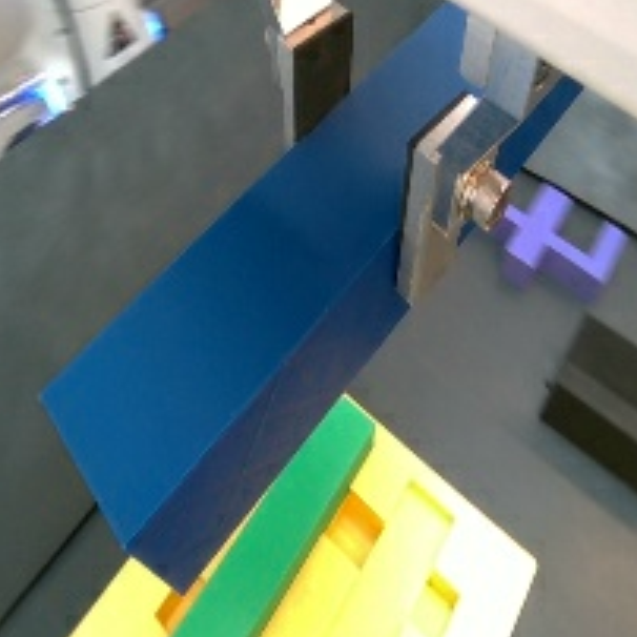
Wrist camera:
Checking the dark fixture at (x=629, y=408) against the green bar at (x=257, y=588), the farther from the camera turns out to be the dark fixture.
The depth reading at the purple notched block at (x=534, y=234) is 519 mm.
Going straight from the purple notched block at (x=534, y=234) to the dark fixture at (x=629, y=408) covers 159 mm.
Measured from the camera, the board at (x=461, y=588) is 336 mm away.
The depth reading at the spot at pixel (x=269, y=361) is 130 mm.
